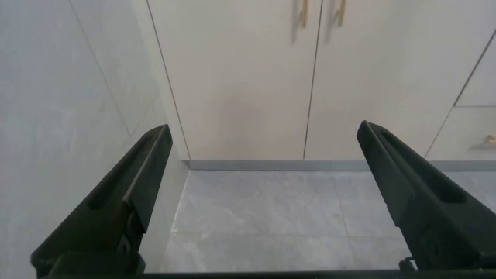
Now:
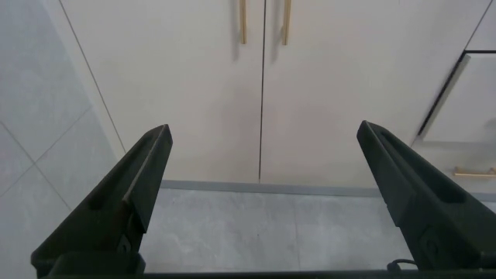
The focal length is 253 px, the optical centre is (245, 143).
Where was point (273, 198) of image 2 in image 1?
[314, 175]
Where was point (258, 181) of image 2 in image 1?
[302, 158]
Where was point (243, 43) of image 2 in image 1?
[303, 26]
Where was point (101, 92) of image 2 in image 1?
[170, 78]
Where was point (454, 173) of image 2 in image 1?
[488, 141]
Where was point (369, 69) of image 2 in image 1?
[411, 45]
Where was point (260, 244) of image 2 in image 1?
[308, 214]
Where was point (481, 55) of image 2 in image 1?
out of view
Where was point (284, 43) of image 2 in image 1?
[339, 25]
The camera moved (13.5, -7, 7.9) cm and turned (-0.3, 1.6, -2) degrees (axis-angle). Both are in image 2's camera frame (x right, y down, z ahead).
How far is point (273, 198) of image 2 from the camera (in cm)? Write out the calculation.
Match in image 1: (314, 175)
Lens distortion: small
Without the rotation = (314, 175) rotated by (0.3, -1.6, 2) degrees = (305, 176)
Disparity in x = 305 − 273 = 32 px
Pixels from centre = 305 − 245 = 60 px
Depth = (focal length × move right − pixels from centre × move ahead) / disparity = (253 × 13.5 − 60 × 7.9) / 32 = (3415.5 − 474) / 32 = 2941.5 / 32 = 91.9 cm
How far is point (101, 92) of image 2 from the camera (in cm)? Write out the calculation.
Match in image 1: (170, 78)
Lens distortion: small
Without the rotation = (170, 78) rotated by (0.3, -1.6, 2) degrees = (165, 73)
Disparity in x = 165 − 101 = 64 px
Pixels from centre = 165 − 245 = -80 px
Depth = (focal length × move right − pixels from centre × move ahead) / disparity = (253 × 13.5 − (-80) × 7.9) / 64 = (3415.5 − (-632)) / 64 = 4047.5 / 64 = 63.2 cm
